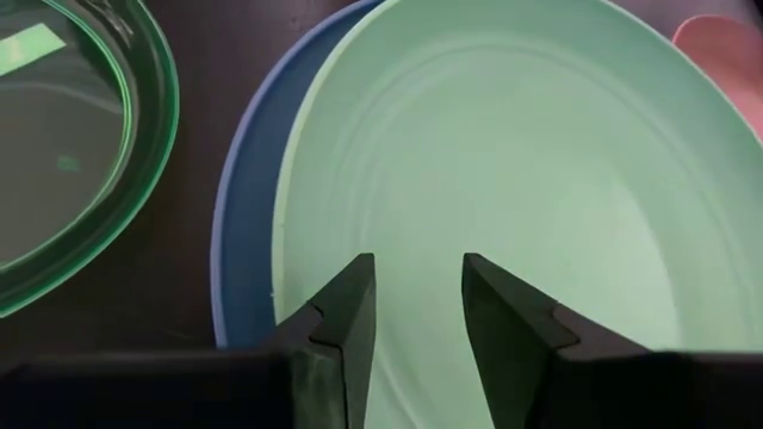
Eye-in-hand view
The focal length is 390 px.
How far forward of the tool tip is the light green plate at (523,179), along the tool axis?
about 0.087 metres
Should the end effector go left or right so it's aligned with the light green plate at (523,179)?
right
